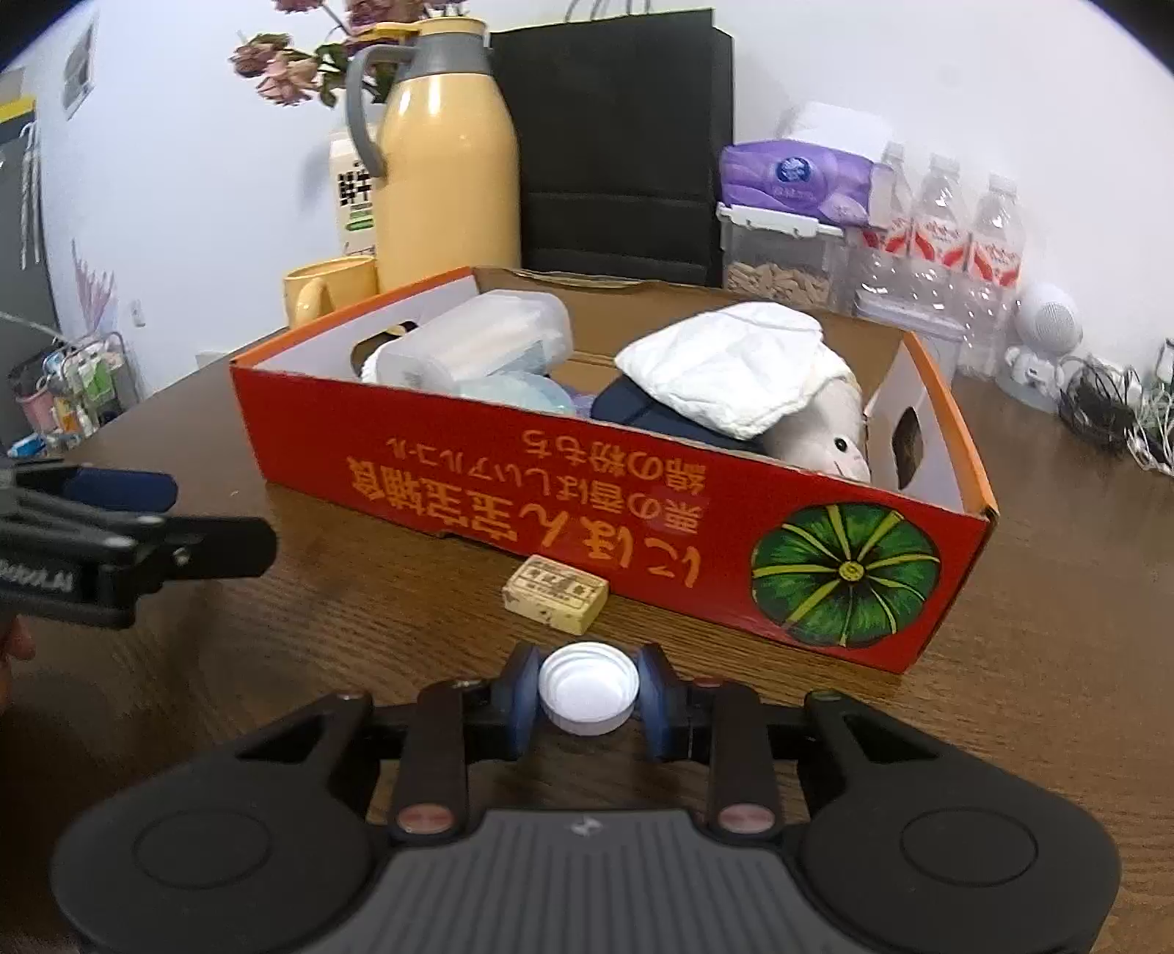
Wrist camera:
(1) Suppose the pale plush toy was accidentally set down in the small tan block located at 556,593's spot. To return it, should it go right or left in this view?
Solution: right
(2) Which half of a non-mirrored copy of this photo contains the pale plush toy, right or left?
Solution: right
